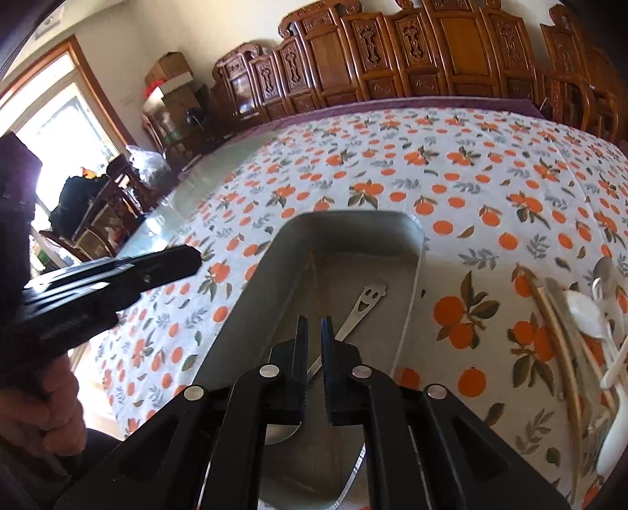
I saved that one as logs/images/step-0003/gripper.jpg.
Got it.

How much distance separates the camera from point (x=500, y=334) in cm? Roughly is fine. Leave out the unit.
13

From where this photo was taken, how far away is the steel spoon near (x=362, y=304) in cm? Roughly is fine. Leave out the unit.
19

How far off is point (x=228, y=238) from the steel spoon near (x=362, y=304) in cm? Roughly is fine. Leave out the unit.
24

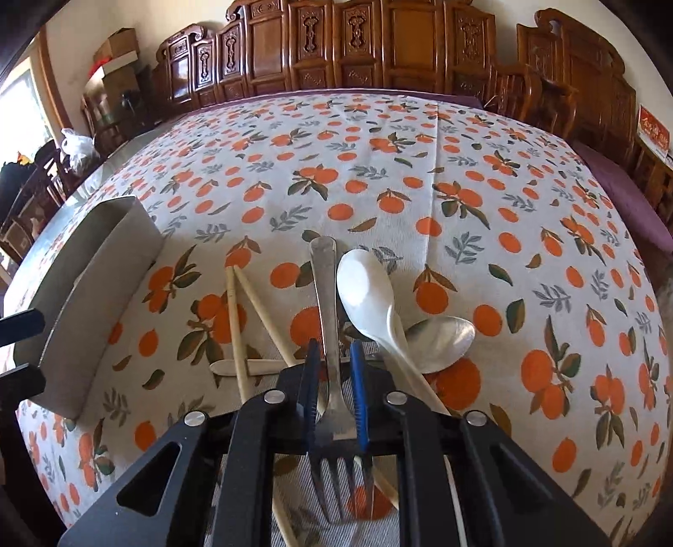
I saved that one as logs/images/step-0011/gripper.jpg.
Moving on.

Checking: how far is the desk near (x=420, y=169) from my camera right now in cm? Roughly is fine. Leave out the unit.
23

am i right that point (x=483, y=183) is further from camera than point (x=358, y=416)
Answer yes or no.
yes

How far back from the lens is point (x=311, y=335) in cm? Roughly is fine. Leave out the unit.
14

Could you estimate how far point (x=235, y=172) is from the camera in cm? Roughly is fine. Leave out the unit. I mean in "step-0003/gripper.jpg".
55

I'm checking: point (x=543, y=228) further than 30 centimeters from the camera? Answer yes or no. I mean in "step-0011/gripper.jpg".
no

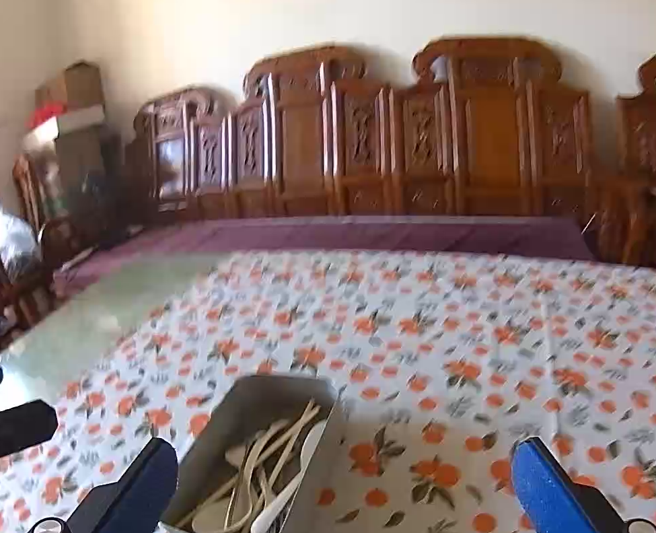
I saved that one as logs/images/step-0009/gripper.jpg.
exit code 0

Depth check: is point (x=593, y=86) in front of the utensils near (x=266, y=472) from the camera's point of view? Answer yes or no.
no

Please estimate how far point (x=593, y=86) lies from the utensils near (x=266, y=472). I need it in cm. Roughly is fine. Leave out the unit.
150

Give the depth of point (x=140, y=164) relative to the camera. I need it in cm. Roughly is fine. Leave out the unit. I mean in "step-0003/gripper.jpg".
143

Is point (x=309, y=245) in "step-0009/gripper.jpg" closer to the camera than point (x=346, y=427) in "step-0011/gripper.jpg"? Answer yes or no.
no

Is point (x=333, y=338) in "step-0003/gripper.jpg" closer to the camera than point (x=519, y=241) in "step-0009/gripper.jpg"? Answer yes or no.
yes

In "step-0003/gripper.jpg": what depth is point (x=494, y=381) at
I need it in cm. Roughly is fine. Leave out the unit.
11

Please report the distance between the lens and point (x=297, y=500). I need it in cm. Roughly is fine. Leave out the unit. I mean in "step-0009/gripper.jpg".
29

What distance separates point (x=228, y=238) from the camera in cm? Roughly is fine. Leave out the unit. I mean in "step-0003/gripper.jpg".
35

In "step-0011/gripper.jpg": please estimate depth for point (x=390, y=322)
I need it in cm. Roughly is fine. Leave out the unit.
12

